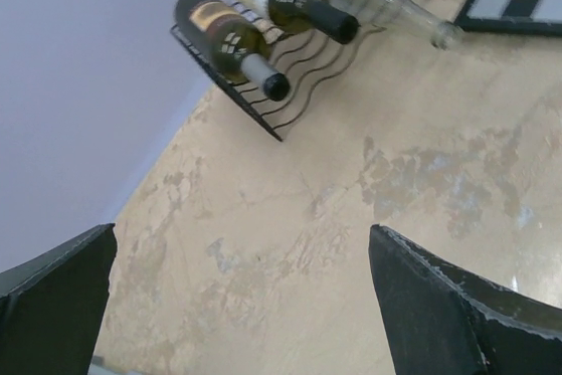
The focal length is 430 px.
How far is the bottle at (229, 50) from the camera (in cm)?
51.2
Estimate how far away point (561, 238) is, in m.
0.37
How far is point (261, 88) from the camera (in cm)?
44.8
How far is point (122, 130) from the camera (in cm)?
75.4
